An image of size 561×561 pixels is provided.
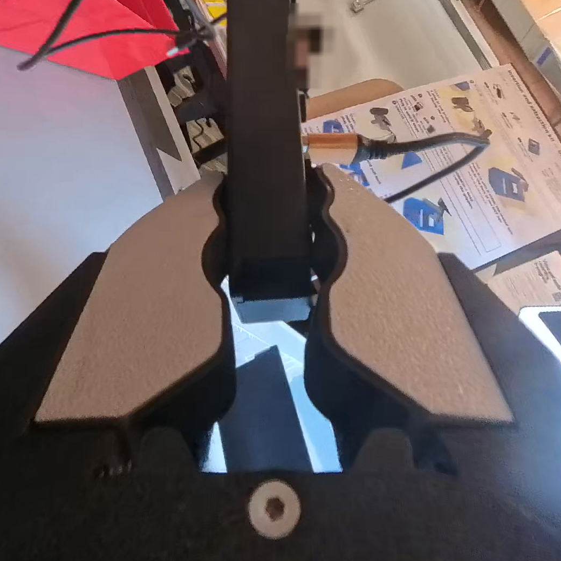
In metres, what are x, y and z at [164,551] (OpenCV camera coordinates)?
(-0.012, 0.027, 0.052)

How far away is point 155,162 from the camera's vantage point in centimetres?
55.2

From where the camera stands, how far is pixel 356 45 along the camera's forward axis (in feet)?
14.971

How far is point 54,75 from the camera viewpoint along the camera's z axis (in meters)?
0.389

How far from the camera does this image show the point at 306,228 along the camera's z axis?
0.108 m

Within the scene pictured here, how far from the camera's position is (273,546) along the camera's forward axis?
0.053m

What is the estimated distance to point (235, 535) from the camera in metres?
0.053

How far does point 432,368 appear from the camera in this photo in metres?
0.074

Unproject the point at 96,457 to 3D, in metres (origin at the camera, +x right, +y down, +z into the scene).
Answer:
(-0.025, 0.022, 0.063)

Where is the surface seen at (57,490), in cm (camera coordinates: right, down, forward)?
(-2.8, 2.5, 6.0)

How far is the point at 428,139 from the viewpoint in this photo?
12.39 inches

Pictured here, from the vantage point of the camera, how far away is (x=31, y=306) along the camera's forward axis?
10.58 inches
